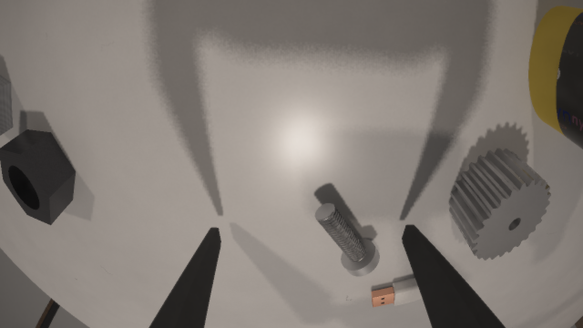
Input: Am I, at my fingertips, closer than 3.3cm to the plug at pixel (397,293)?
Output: nope
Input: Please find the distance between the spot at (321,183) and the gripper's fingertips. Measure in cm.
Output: 2.0cm
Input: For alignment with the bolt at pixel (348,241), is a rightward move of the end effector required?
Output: yep
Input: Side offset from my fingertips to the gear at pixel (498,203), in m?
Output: right 0.060m
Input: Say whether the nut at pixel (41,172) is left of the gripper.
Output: yep
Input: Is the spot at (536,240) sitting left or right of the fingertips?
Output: right
